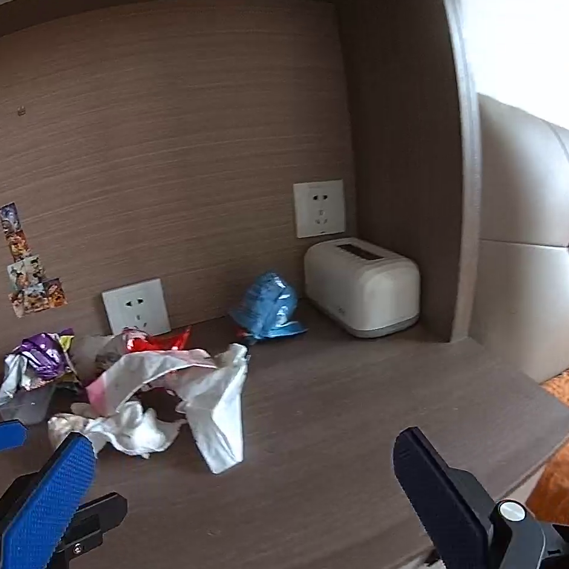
**If a sheet slid horizontally across the camera's lens and covered the toaster at pixel (359, 294) before the wall socket at pixel (136, 305), which side did it come in from, left or right?**
Right

**If this image were mirrored left-to-right, would the toaster at pixel (359, 294) then be to the left or right of the wall socket at pixel (136, 305)?**
Left

